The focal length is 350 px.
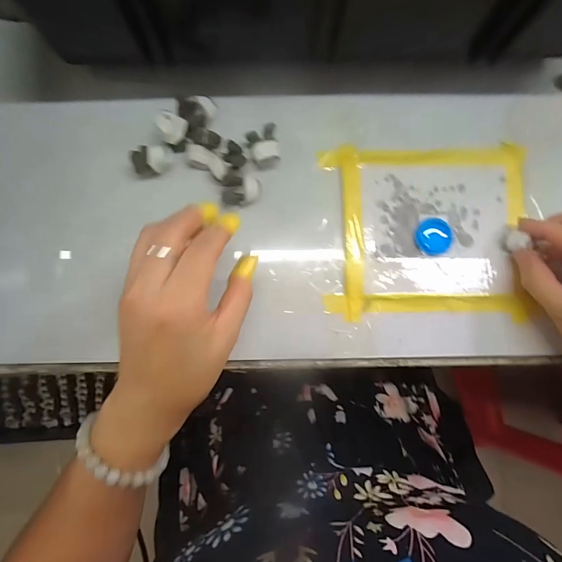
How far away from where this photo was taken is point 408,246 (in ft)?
0.939

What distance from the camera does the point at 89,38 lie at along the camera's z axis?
28.9cm

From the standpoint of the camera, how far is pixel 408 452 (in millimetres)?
385

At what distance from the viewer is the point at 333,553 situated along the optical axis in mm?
187

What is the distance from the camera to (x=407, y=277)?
28.4cm

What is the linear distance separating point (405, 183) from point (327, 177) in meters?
0.065

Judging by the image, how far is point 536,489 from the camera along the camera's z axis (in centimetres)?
98.1

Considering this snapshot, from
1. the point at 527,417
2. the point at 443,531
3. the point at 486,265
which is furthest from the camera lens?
the point at 527,417

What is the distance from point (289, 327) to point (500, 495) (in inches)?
44.98

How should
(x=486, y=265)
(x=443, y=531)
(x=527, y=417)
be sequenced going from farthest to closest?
1. (x=527, y=417)
2. (x=486, y=265)
3. (x=443, y=531)

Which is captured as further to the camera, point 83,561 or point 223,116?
point 223,116

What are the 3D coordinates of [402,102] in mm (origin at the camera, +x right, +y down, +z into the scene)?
(105, -153, 303)

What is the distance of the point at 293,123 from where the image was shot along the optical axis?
0.299 meters

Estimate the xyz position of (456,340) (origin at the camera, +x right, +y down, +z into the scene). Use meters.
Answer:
(0.142, 0.048, 0.286)

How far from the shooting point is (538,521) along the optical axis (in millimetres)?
960

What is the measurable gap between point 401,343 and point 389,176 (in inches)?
5.42

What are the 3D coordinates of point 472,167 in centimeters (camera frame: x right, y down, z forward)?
(16.0, -9.5, 29.4)

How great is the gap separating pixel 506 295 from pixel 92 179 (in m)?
0.377

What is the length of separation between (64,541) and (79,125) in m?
0.317

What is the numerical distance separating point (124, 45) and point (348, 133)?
0.206 meters

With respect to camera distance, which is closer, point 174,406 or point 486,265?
point 174,406

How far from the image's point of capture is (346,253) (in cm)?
28.5
